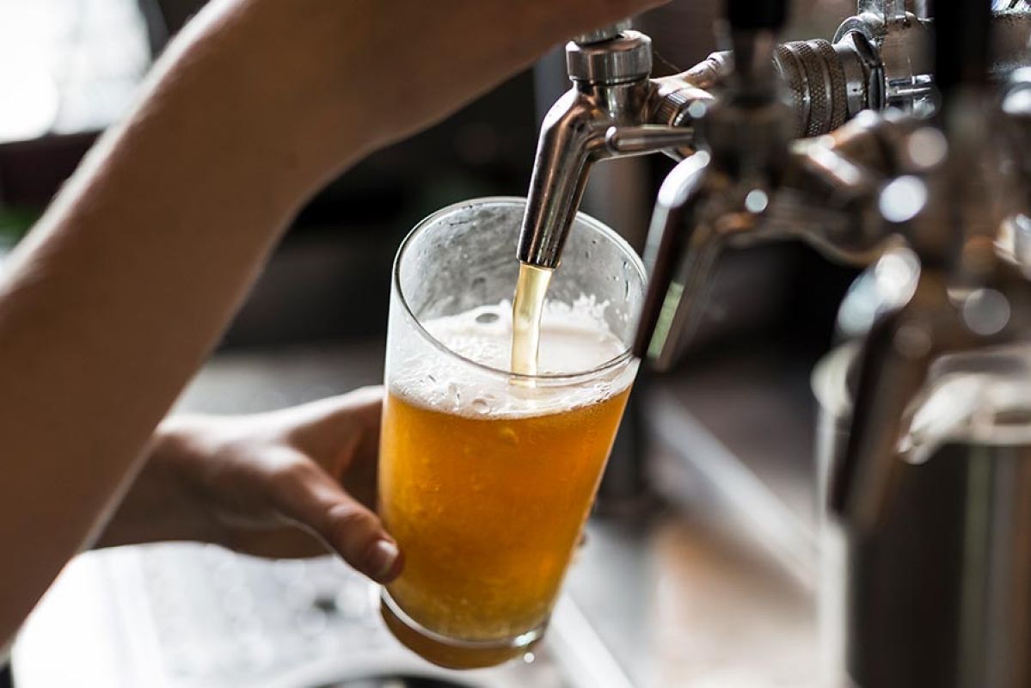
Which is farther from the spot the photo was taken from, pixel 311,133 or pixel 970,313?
Pixel 311,133.
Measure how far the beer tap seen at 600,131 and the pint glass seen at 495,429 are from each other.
Looks like 13.7 centimetres.
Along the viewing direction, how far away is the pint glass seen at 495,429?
The depth is 74.4 centimetres.
